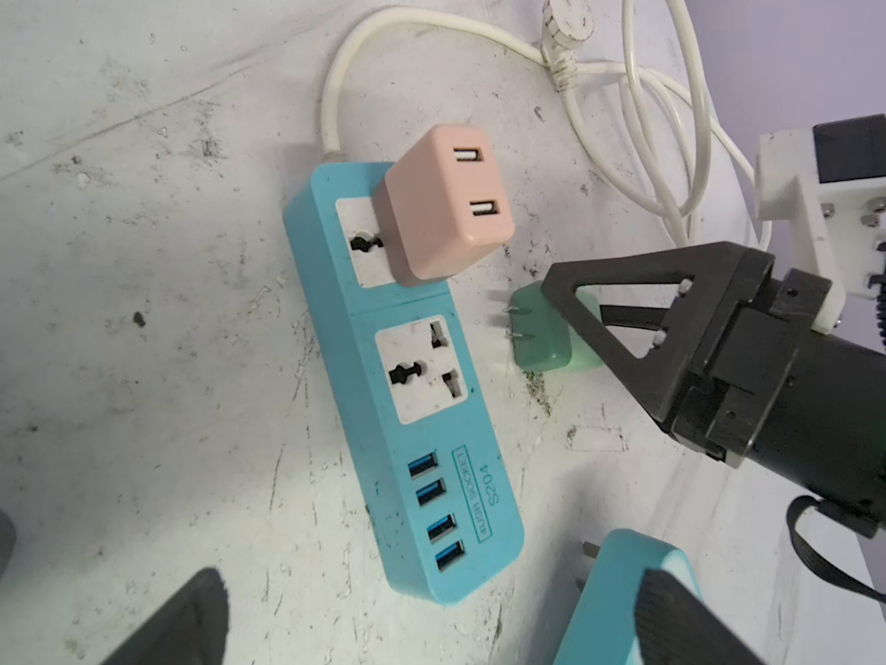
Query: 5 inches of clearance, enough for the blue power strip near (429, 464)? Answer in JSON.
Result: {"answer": true}
